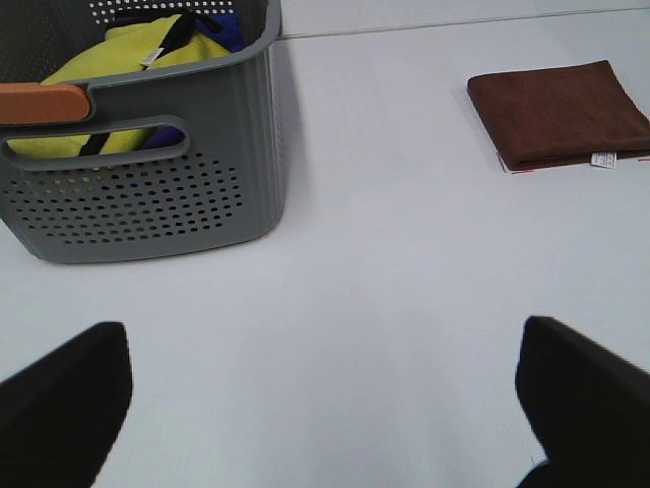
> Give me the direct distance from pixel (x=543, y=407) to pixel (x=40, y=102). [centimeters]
Just about 29.3 centimeters.
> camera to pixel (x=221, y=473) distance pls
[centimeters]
It's roughly 32.4 centimeters from the lens.
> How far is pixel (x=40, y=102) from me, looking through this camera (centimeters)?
28.6 centimeters.
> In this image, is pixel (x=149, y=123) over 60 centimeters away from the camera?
No.
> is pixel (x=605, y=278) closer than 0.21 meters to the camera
No.
